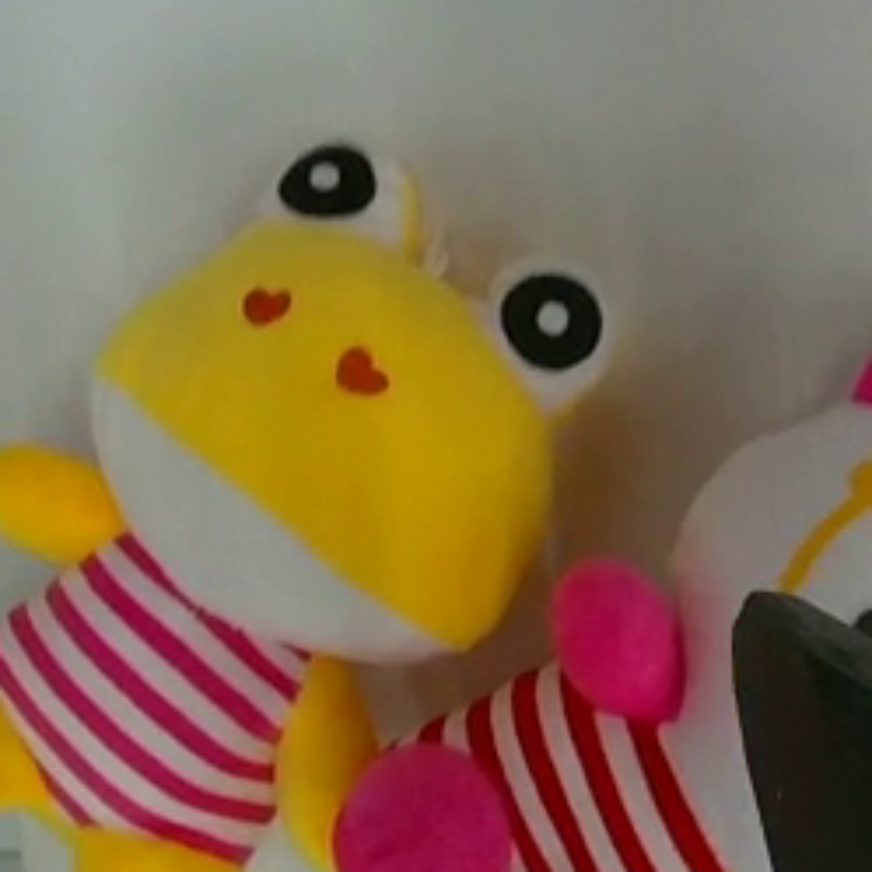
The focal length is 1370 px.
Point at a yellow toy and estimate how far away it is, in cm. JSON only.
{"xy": [316, 492], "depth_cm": 29.2}
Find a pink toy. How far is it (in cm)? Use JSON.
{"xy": [572, 814], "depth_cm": 29.0}
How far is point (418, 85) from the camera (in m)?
0.37
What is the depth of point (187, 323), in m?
0.31
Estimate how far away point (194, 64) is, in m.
0.39
